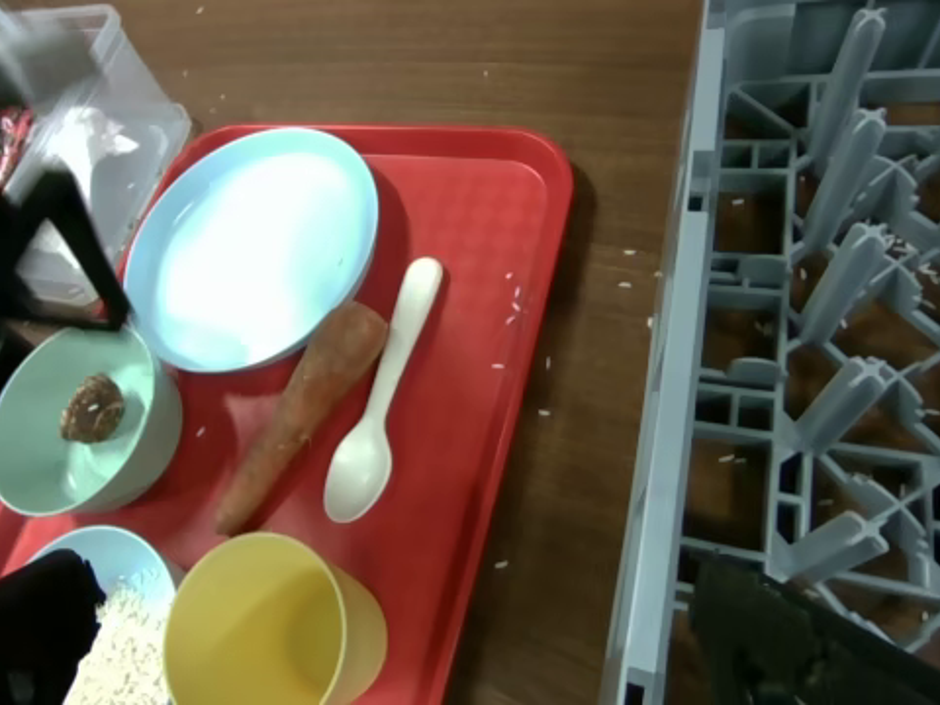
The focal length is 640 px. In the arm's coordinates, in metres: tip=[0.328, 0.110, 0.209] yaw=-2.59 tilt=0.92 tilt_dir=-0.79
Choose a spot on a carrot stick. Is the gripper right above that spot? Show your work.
Carrot stick: pixel (347, 339)
Going straight down, the gripper lands at: (533, 638)
Gap right in the image ≈ -0.081 m
Gap up in the image ≈ 0.145 m
Image right, in the arm's axes = (cos(yaw), sin(yaw)) = (cos(-2.59), sin(-2.59)) = (-0.852, -0.524)
Image up, in the arm's axes = (-sin(yaw), cos(yaw)) = (0.524, -0.852)
Move = gap right * image right + gap up * image up = -0.081 * (-0.852, -0.524) + 0.145 * (0.524, -0.852) = (0.145, -0.081) m
Goal = tip + move = (0.328, 0.110) + (0.145, -0.081) = (0.473, 0.029) m
Distance to move = sqrt(0.145^2 + (-0.081)^2) = 0.166 m
Lined up (within 0.02 m)? 0.166 >= 0.02, so no
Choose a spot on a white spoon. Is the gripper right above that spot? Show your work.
White spoon: pixel (361, 469)
Going straight down, the gripper lands at: (533, 638)
Gap right in the image ≈ -0.080 m
Gap up in the image ≈ 0.081 m
Image right, in the arm's axes = (cos(yaw), sin(yaw)) = (cos(-2.59), sin(-2.59)) = (-0.852, -0.524)
Image up, in the arm's axes = (-sin(yaw), cos(yaw)) = (0.524, -0.852)
Move = gap right * image right + gap up * image up = -0.080 * (-0.852, -0.524) + 0.081 * (0.524, -0.852) = (0.111, -0.027) m
Goal = tip + move = (0.328, 0.110) + (0.111, -0.027) = (0.439, 0.083) m
Distance to move = sqrt(0.111^2 + (-0.027)^2) = 0.114 m
Lined up (within 0.02 m)? 0.114 >= 0.02, so no
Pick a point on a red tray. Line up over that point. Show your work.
Red tray: pixel (472, 185)
Going straight down, the gripper lands at: (533, 638)
Gap right in the image ≈ -0.013 m
Gap up in the image ≈ 0.257 m
Image right, in the arm's axes = (cos(yaw), sin(yaw)) = (cos(-2.59), sin(-2.59)) = (-0.852, -0.524)
Image up, in the arm's axes = (-sin(yaw), cos(yaw)) = (0.524, -0.852)
Move = gap right * image right + gap up * image up = -0.013 * (-0.852, -0.524) + 0.257 * (0.524, -0.852) = (0.146, -0.212) m
Goal = tip + move = (0.328, 0.110) + (0.146, -0.212) = (0.474, -0.102) m
Distance to move = sqrt(0.146^2 + (-0.212)^2) = 0.257 m
Already lined up (within 0.02 m)? 0.257 >= 0.02, so no
